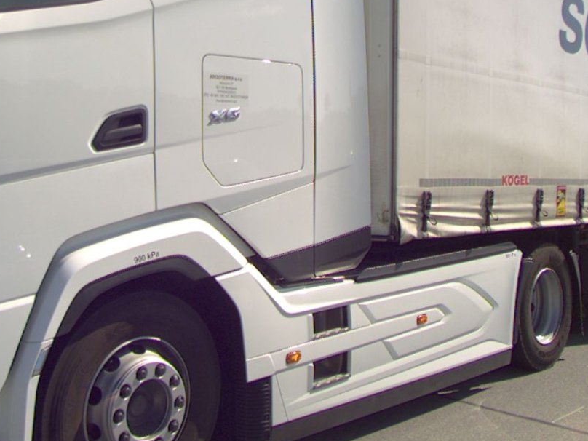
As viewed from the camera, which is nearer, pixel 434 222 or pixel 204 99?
pixel 204 99

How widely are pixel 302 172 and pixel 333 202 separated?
31cm

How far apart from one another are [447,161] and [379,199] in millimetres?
695

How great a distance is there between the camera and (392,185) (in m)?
4.50

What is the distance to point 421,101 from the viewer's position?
4700mm

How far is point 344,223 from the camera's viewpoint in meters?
4.19

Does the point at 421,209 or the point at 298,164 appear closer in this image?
the point at 298,164

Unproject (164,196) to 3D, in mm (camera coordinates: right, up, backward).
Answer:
(-590, 105, -3227)

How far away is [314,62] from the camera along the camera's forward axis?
12.9ft

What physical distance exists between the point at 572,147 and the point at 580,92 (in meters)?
0.47

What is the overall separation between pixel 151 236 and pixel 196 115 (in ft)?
1.92

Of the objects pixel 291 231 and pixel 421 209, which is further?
pixel 421 209

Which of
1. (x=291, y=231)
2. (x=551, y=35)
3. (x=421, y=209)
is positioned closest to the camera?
(x=291, y=231)

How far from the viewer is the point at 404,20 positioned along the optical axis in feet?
15.3

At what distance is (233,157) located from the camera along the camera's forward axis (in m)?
3.52

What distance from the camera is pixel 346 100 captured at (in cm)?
415

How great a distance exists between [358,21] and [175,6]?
1388 mm

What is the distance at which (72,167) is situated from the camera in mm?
2878

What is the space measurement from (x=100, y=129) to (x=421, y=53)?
247cm

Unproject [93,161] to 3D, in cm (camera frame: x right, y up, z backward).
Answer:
(-84, 24, -294)

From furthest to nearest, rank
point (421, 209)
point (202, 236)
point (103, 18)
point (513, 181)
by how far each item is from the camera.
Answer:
point (513, 181) → point (421, 209) → point (202, 236) → point (103, 18)

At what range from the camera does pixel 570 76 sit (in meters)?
6.19

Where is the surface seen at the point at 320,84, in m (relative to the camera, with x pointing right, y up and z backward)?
(0.14, 0.72, -3.98)
